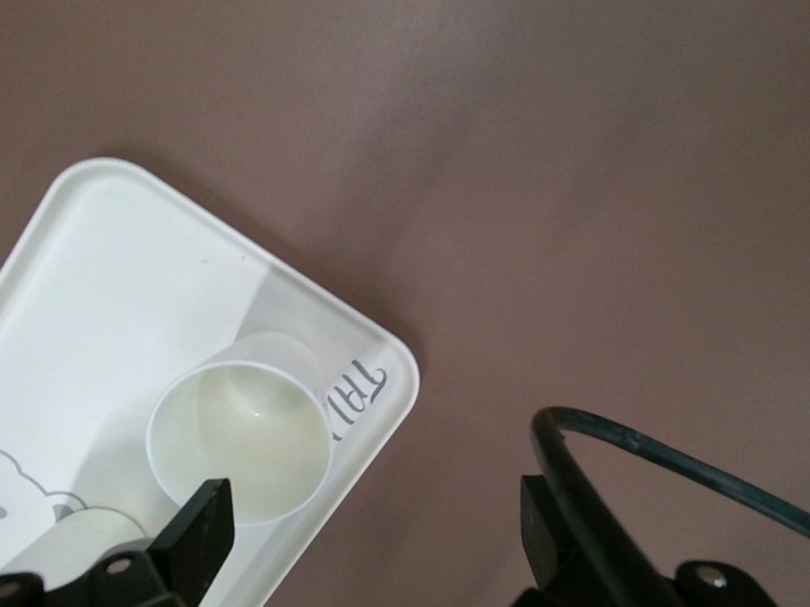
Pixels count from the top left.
Along the direction of approach, how far does the tray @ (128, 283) lie ahead of the tips?
[A] 20.4 centimeters [B] 5.8 centimeters [C] 10.9 centimeters
[C]
Work out how far the gripper fingertips are from the cup @ (243, 420).
[A] 41.9 centimeters [B] 15.1 centimeters [C] 21.2 centimeters [D] 29.8 centimeters
[B]
Does the tray sit on the left-hand side of the gripper in this picture?
[A] Yes [B] No
[A]
